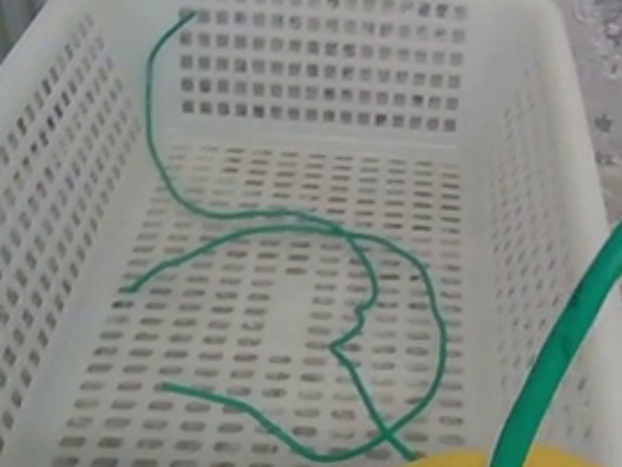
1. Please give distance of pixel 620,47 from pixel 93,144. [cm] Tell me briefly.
The straight-line distance between pixel 620,47 and pixel 93,144 is 30.1 cm.
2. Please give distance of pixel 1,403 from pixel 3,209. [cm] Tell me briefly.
The straight-line distance between pixel 1,403 and pixel 3,209 is 7.9 cm.
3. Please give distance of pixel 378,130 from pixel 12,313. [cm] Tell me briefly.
The straight-line distance between pixel 378,130 and pixel 12,313 is 23.3 cm.
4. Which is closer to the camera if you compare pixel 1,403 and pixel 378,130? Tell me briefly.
Comparing pixel 1,403 with pixel 378,130, the nearer to the camera is pixel 1,403.
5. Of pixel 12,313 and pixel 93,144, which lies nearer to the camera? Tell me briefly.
Of pixel 12,313 and pixel 93,144, the camera is closer to pixel 12,313.
